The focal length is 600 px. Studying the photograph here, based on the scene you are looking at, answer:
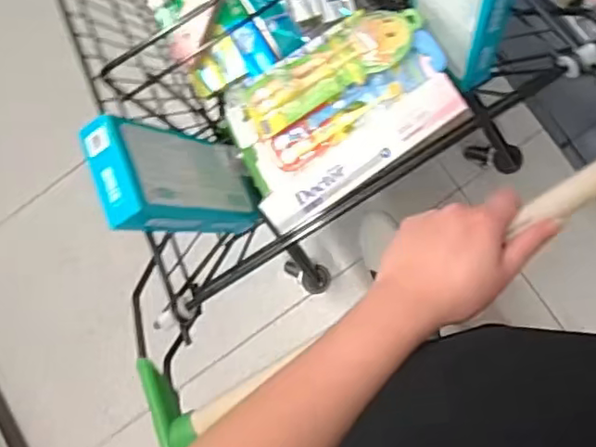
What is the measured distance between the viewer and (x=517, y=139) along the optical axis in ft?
4.144

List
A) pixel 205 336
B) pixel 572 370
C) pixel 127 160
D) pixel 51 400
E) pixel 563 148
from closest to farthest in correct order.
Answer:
pixel 572 370
pixel 127 160
pixel 563 148
pixel 205 336
pixel 51 400

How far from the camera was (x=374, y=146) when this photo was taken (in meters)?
0.610

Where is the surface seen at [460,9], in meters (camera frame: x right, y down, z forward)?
(0.173, -0.228, 0.614)

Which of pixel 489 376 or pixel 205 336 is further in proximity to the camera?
pixel 205 336

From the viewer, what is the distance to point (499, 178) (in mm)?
1288

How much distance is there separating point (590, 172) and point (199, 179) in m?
0.422

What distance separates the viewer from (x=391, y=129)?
1.991ft

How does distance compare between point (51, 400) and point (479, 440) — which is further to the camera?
point (51, 400)

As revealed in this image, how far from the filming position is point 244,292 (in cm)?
137.0

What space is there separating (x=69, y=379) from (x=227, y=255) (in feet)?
3.365

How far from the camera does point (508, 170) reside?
46.52 inches

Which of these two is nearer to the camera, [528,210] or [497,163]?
[528,210]

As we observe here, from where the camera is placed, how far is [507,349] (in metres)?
0.463

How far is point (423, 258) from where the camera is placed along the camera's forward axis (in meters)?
0.458

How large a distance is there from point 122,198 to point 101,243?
45.45 inches

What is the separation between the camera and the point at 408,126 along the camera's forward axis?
598mm

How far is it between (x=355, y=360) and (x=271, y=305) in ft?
3.356

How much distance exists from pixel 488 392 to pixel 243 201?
372 mm

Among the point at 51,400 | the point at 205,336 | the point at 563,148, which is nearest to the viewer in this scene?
the point at 563,148

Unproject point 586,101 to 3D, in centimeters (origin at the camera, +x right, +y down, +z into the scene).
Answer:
(62.0, -26.1, 122.8)

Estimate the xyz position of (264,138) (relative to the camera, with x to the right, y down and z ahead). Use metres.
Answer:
(-0.036, -0.095, 0.674)

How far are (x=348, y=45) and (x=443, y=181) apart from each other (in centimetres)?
71.2
